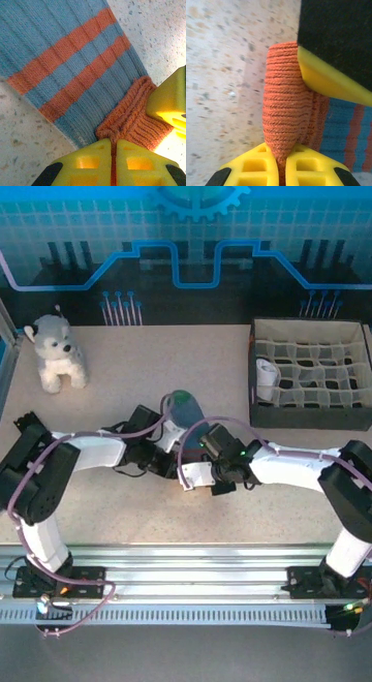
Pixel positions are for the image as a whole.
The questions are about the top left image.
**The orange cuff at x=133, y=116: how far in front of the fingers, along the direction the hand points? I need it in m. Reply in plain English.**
The along-axis distance from the fingertips to the orange cuff at x=133, y=116 works out to 0.017 m.

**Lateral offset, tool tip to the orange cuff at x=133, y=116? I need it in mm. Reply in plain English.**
The arm's lateral step to align the jaws with the orange cuff at x=133, y=116 is 13 mm right.

